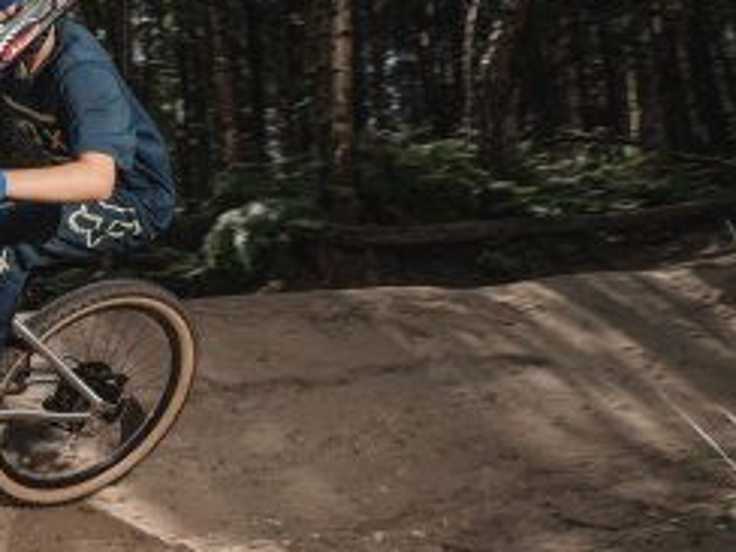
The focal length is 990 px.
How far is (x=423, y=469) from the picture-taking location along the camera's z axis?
496 centimetres

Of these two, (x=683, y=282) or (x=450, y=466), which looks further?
(x=683, y=282)

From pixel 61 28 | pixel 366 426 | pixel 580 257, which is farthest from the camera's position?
pixel 580 257

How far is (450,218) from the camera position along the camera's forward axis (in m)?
11.5

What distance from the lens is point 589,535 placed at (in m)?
4.40

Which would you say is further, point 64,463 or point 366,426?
point 366,426

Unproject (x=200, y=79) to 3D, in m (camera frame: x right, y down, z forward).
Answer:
(-3.72, -4.36, 21.59)

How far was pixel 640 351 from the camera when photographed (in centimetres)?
646

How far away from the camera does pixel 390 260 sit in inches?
410

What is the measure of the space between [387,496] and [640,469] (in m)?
1.29

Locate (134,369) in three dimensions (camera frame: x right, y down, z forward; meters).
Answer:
(-1.10, 0.44, 4.52)

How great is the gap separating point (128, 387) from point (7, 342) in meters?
0.75

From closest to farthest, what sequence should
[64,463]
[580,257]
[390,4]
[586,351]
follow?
[64,463], [586,351], [580,257], [390,4]

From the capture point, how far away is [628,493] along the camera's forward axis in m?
4.86

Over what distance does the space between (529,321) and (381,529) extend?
256cm

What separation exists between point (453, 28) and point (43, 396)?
62.7 ft

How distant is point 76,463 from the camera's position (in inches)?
175

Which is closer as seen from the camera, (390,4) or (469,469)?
(469,469)

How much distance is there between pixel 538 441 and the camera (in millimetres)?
5376

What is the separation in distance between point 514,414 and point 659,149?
9.73 meters

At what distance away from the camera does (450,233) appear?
414 inches

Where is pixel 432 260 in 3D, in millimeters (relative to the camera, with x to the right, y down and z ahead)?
(634, -160, 10705)

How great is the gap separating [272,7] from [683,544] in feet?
57.1
